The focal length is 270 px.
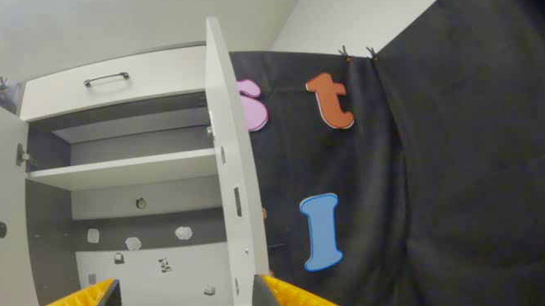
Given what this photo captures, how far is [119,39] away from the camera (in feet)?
5.980

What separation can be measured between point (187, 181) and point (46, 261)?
1.647 feet

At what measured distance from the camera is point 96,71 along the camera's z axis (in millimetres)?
523

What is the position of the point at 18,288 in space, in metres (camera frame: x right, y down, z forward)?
(-0.462, 0.306, 0.262)

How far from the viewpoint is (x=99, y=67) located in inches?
20.87

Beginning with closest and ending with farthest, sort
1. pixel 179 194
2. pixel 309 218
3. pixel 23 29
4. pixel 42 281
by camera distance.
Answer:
pixel 42 281 < pixel 179 194 < pixel 309 218 < pixel 23 29

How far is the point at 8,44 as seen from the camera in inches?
46.50

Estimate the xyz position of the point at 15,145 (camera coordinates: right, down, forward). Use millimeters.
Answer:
(-540, -33, 365)

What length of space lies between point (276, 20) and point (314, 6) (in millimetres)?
561

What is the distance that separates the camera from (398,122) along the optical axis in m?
1.124

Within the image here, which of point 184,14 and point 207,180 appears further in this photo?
point 184,14

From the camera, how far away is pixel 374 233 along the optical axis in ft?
3.273

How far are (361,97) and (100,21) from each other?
197.1cm

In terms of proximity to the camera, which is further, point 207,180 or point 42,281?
point 207,180

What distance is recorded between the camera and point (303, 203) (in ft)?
3.113

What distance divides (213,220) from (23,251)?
0.554 meters

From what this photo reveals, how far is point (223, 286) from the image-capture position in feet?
2.361

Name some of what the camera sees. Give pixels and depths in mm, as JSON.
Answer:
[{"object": "white cabinet", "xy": [141, 198], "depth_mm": 722}]
